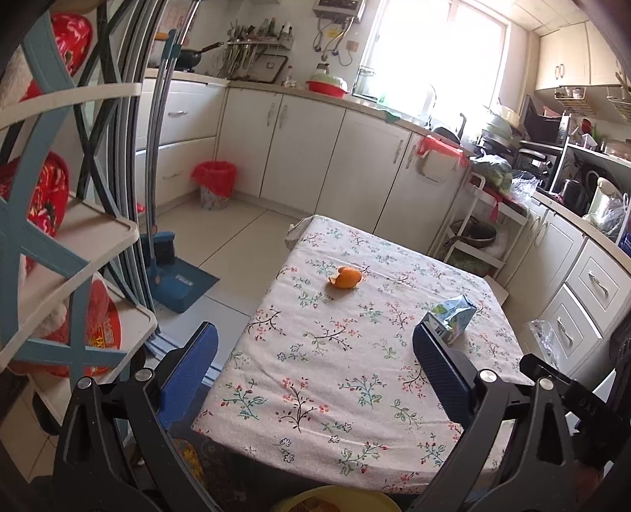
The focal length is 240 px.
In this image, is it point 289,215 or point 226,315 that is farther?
point 289,215

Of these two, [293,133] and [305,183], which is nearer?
[293,133]

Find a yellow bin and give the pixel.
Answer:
(335,502)

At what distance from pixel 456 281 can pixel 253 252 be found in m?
0.879

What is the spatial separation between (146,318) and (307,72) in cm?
186.9

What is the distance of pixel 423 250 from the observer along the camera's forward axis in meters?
1.379

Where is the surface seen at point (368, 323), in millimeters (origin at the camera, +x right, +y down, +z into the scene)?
(75, 93, 323)

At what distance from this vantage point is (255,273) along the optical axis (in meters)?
1.007

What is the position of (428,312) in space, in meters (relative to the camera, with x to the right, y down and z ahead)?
(0.161, 0.079, 0.308)

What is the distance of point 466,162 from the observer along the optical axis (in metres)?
1.003

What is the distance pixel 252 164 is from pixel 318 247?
115.3 centimetres

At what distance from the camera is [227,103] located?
1.213m

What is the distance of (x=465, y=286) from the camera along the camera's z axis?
1.615ft

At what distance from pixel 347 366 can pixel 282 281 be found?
15.3 centimetres

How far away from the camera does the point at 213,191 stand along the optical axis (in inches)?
50.19

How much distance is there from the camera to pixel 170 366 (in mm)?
71

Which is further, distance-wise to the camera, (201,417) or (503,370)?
(503,370)

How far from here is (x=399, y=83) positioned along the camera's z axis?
1402 millimetres
